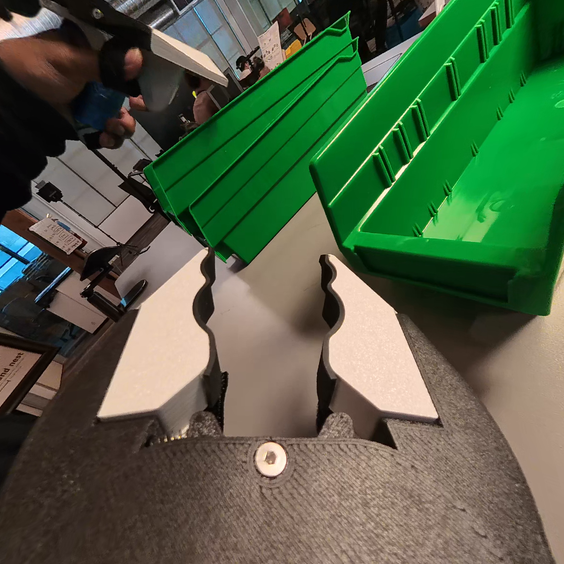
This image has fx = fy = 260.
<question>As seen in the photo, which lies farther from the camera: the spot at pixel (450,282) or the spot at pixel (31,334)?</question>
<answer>the spot at pixel (31,334)</answer>
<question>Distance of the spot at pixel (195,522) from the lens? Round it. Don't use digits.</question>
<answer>four centimetres</answer>
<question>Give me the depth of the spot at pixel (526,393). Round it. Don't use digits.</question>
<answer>twelve centimetres</answer>
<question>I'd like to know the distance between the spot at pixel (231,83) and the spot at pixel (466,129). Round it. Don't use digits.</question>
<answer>forty-one centimetres</answer>
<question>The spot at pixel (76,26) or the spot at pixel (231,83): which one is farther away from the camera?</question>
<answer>the spot at pixel (231,83)</answer>
